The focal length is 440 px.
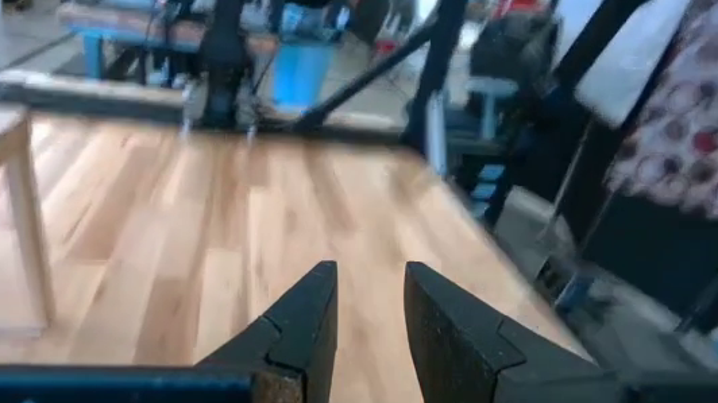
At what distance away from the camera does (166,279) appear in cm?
39.8

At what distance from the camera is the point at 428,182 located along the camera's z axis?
73.2cm

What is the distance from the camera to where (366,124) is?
0.873 meters

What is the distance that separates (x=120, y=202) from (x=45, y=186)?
3.57 inches

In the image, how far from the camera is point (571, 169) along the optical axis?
8.314 ft

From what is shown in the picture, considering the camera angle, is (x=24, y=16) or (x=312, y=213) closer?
(x=312, y=213)

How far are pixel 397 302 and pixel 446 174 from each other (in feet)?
1.253

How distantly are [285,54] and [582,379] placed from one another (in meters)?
2.054

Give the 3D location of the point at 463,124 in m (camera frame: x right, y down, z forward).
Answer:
(0.519, -0.384, 2.217)

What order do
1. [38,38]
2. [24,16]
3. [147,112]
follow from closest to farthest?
[147,112] → [38,38] → [24,16]

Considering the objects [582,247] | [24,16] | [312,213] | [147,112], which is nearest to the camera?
[312,213]

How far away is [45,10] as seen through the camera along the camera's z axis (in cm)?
423.2

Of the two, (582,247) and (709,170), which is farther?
(582,247)

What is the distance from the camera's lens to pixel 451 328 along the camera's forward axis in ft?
0.250

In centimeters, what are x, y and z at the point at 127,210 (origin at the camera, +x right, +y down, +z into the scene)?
(-26.3, 1.1, 48.1)

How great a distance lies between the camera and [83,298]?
35.6cm

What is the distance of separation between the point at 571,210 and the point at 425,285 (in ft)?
9.037

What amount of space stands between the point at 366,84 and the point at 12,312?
607 millimetres

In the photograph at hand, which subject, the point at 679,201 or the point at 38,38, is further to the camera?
the point at 38,38

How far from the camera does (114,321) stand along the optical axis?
0.342m

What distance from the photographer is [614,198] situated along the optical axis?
2243 mm

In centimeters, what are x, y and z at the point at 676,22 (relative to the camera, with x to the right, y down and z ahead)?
(132.5, -75.0, 188.8)

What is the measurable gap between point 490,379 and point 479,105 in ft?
7.557
